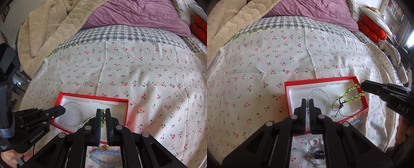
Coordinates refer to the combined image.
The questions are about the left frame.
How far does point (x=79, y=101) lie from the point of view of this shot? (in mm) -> 201
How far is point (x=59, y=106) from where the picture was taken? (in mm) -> 168
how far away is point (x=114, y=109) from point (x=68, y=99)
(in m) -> 0.124
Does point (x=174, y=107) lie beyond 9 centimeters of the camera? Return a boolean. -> True
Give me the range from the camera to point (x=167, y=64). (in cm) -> 23.4
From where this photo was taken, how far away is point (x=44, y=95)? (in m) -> 0.291
